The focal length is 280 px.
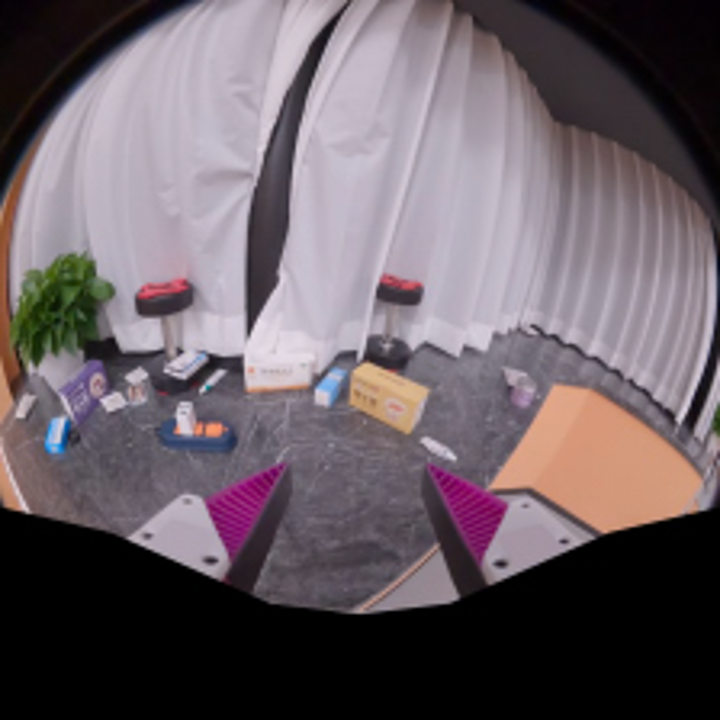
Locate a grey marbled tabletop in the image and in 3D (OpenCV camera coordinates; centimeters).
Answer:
(355, 451), at (-1.1, 19.3, 56.6)

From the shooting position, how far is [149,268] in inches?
21.54

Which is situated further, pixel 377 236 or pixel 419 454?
pixel 377 236

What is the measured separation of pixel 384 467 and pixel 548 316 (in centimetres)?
161.1

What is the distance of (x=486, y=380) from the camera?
36.01 inches

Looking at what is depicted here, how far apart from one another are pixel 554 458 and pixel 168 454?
1.783 metres

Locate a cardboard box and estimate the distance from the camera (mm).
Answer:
(390, 396), 622 mm

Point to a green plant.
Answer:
(59,306)

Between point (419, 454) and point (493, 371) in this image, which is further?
point (493, 371)

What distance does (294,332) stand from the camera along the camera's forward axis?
0.718m

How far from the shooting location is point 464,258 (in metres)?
0.859

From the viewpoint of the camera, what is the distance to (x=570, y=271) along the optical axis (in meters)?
1.310

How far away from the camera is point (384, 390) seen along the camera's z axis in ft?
2.056

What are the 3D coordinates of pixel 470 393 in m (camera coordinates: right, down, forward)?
(0.345, 0.108, 0.827)

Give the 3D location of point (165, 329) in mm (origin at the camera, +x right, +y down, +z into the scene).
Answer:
(-497, -75, 589)

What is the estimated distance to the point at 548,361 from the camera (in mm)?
1180

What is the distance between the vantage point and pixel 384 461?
21.73 inches

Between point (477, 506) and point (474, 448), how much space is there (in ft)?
1.899

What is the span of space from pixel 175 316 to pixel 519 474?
6.109ft

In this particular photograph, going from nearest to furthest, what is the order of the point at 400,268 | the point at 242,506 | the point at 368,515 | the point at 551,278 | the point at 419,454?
the point at 242,506 < the point at 368,515 < the point at 419,454 < the point at 400,268 < the point at 551,278

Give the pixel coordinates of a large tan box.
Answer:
(596, 451)
